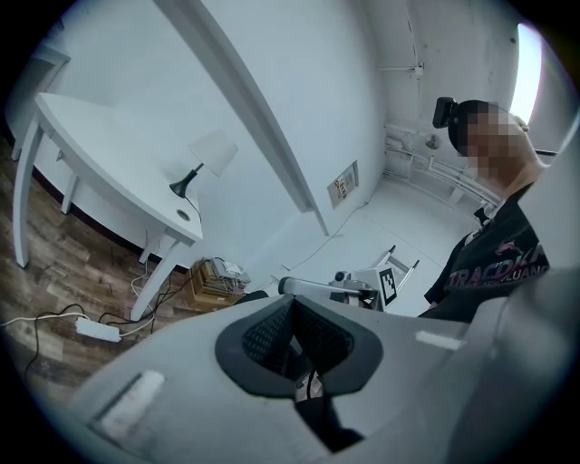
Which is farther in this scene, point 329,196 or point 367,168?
point 367,168

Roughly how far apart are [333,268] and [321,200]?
954 mm

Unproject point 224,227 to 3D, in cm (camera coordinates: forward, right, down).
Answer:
(112.1, -58.9, 0.3)

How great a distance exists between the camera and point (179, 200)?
20.06 inches

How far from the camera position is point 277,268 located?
1.791m

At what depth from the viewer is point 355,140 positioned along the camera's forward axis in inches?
50.51

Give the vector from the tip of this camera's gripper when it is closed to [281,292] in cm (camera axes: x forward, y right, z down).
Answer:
(4.3, -2.1, 2.3)

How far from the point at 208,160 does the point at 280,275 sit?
5.600 feet

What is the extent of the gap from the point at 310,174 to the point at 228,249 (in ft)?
3.431

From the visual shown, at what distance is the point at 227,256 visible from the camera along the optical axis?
1284 mm

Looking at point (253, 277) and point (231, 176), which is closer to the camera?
point (231, 176)

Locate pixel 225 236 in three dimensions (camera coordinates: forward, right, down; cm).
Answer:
(117.2, -60.7, 8.5)

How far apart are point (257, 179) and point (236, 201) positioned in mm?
248

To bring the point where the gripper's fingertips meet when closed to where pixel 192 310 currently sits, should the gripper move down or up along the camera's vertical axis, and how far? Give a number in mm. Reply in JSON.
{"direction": "down", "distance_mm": 622}

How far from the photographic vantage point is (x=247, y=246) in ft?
4.527

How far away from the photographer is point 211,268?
104.6 cm

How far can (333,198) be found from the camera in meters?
1.619

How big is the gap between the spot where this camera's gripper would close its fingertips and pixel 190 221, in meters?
0.560

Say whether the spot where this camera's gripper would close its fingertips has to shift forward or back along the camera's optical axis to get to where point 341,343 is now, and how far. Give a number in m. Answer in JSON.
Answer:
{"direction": "back", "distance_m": 0.051}

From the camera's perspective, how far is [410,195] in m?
1.871

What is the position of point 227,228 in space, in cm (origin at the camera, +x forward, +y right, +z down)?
(114.7, -56.7, 1.1)

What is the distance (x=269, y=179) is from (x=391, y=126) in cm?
184.8

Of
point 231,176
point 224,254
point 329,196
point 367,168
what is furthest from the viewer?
point 367,168

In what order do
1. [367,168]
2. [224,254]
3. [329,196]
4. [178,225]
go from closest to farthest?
1. [178,225]
2. [224,254]
3. [329,196]
4. [367,168]

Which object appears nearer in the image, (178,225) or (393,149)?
(178,225)

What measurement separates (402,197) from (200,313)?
10.076ft

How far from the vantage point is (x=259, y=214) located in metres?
1.272
